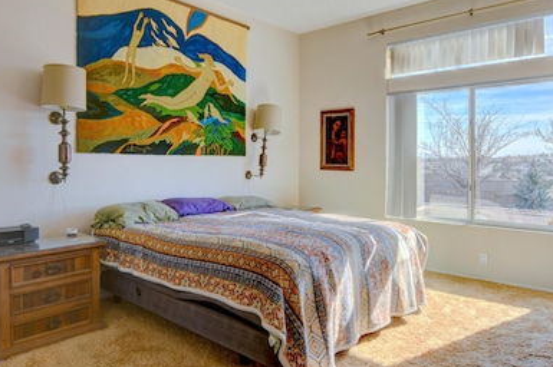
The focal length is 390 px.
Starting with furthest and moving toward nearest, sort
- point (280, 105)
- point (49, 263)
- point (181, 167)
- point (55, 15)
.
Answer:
point (280, 105)
point (181, 167)
point (55, 15)
point (49, 263)

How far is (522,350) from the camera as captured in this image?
2777mm

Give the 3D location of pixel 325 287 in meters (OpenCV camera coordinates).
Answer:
(0.25, 0.56, 2.20)

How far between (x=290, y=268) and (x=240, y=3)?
3455 mm

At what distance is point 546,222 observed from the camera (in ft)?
13.6

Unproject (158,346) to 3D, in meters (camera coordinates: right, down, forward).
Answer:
(-0.78, 1.06, 2.54)

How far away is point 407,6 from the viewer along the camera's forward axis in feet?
15.2

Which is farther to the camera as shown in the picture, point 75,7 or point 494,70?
point 494,70

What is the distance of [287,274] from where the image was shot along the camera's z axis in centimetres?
206

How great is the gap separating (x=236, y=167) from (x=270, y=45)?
1.75m

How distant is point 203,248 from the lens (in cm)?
242

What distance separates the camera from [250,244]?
2308mm

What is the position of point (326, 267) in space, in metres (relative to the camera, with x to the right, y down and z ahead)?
(0.27, 0.47, 2.28)

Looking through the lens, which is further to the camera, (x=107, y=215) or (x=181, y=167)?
(x=181, y=167)

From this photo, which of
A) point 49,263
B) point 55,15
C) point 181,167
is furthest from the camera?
point 181,167

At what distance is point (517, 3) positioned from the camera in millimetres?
4062

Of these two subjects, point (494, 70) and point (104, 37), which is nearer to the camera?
point (104, 37)

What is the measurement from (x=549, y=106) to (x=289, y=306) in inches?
140

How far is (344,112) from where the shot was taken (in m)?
5.20

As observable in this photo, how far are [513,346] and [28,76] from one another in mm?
3953

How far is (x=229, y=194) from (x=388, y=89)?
2.30 metres

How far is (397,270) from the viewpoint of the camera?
299cm

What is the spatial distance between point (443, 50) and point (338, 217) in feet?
7.87
